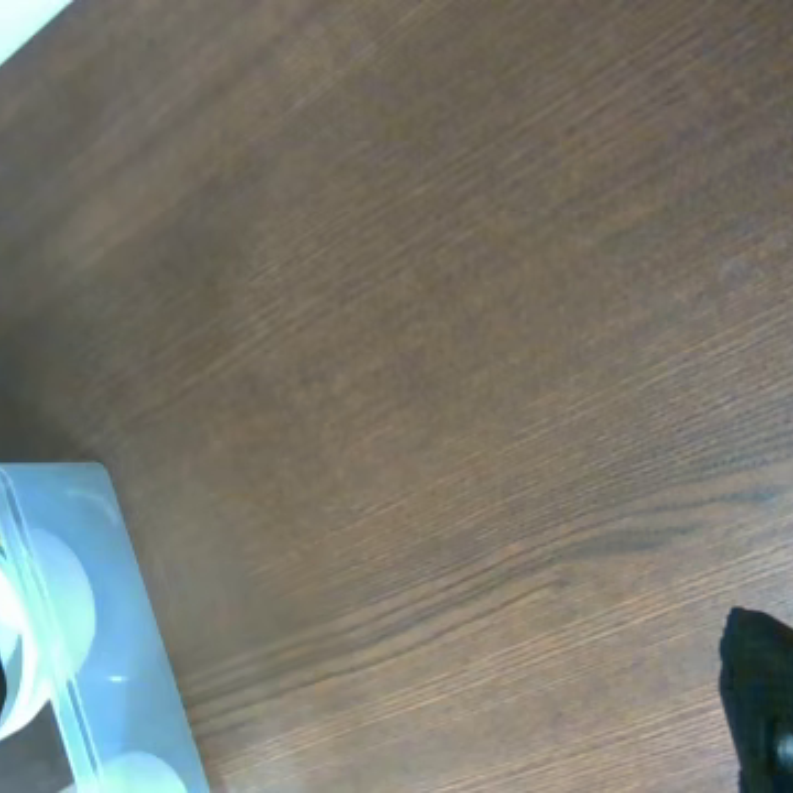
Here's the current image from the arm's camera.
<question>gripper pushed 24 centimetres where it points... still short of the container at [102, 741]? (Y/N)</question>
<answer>N</answer>
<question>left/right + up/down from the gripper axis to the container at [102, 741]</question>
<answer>It's 11 centimetres to the left and 21 centimetres down in the gripper's frame.</answer>
